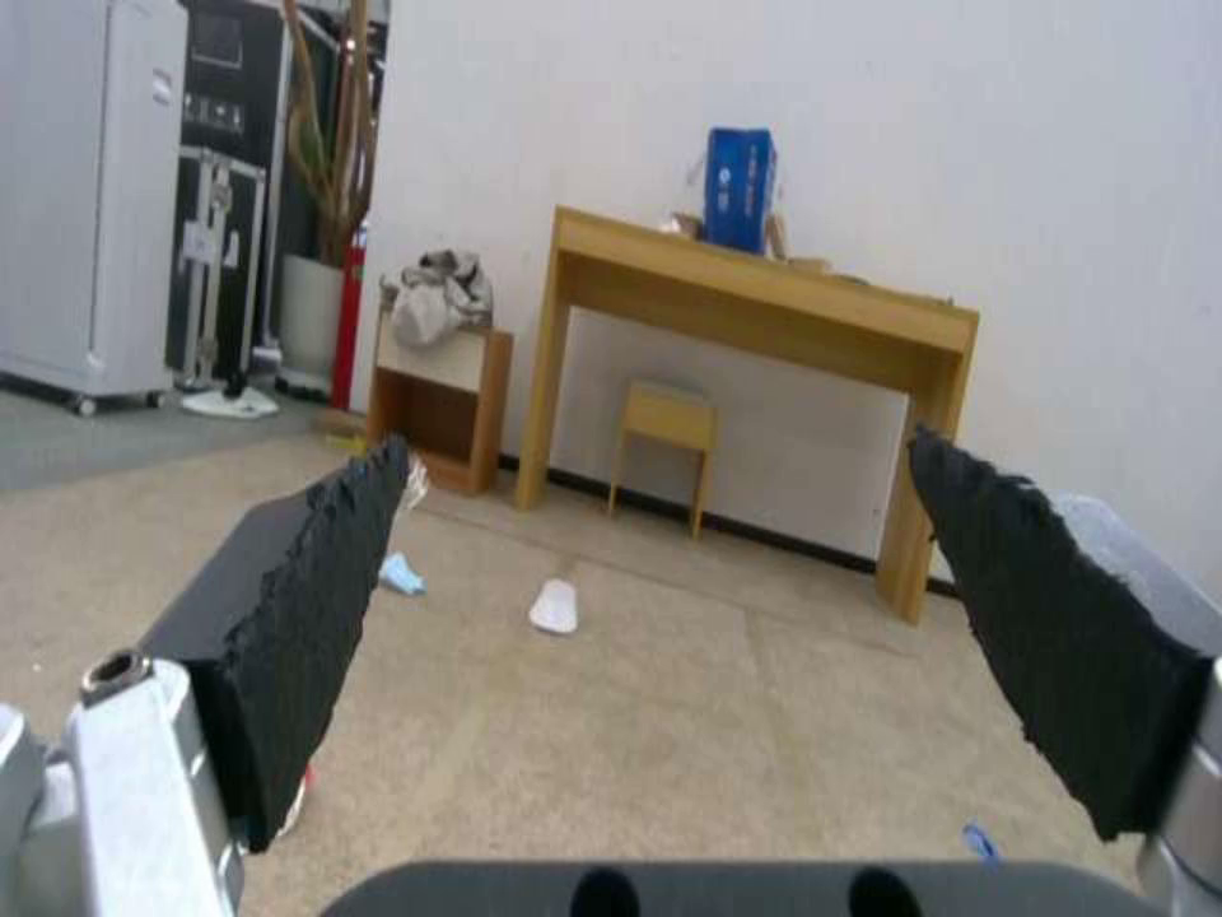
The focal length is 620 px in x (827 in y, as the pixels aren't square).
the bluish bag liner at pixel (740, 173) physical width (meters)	0.214
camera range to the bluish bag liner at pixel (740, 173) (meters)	2.018
